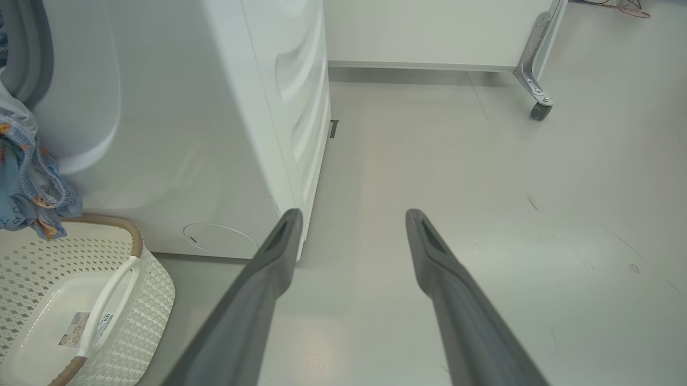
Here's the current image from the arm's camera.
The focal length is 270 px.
In camera coordinates, the spot at pixel column 177, row 109 has a depth of 22.6 centimetres.
The image puts the spot at pixel column 167, row 21 at a depth of 17.3 centimetres.
Given the spot at pixel column 596, row 49 and the spot at pixel column 358, row 162, the farther one from the lens is the spot at pixel column 596, row 49.
The direct distance between the spot at pixel column 618, row 319 and the spot at pixel column 167, row 21 works out to 68.6 centimetres.
